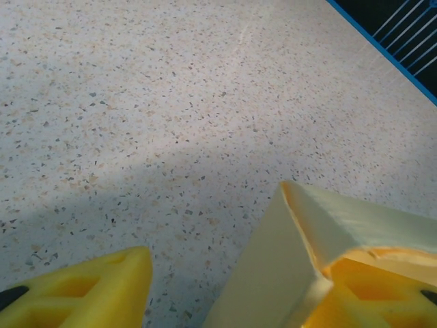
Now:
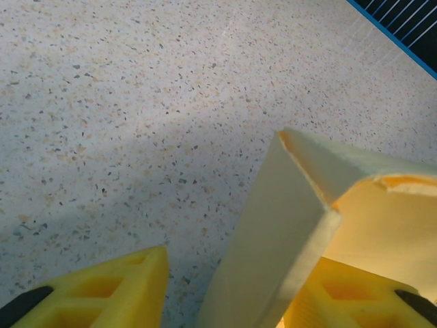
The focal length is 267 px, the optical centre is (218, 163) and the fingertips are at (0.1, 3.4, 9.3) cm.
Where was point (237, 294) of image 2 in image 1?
out of view
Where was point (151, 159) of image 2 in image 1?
[159, 189]
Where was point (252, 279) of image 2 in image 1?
out of view
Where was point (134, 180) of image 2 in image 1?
[143, 211]
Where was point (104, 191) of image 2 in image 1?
[114, 221]
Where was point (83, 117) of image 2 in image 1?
[97, 146]
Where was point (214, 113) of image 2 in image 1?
[221, 142]
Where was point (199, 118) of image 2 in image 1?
[207, 148]
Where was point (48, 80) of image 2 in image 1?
[66, 108]
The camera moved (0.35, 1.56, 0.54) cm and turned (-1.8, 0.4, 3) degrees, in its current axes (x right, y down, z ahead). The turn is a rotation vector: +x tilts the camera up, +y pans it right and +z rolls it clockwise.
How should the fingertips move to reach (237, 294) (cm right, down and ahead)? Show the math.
Match in image 1: out of view, so can't triangulate
Depth by eye ≈ 8.8 cm
Right of the camera = (x - centre x) × depth / focal length = (237 - 218) × 8.8 / 267 = 0.6 cm
Down from the camera = (y - centre y) × depth / focal length = (294 - 163) × 8.8 / 267 = 4.3 cm
Offset = (right, down, depth) - fingertips = (0.6, 4.3, 8.8) - (0.1, 3.4, 9.3) = (0.5, 0.9, -0.5) cm
Between the fingers? yes
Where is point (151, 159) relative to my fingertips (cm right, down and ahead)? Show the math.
Match in image 1: (159, 189)
Lens distortion: small
Without the rotation = (159, 189) rotated by (1.8, -0.4, -3) degrees = (158, 184)
Shift in y = 184 - 159 = 25 px
Pixels from centre = 184 - 163 = 21 px
Depth = (focal length × move down - pixels from centre × move ahead) / shift = (267 × 1.56 - 21 × 0.54) / 25 = (416.52 - 11.34) / 25 = 405.18 / 25 = 16.2 cm
Right of the camera = (x - centre x) × depth / focal length = (151 - 218) × 16.2 / 267 = -4.1 cm
Down from the camera = (y - centre y) × depth / focal length = (159 - 163) × 16.2 / 267 = -0.2 cm
Offset = (right, down, depth) - fingertips = (-4.1, -0.2, 16.2) - (0.1, 3.4, 9.3) = (-4.2, -3.6, 6.9) cm
Between the fingers? no
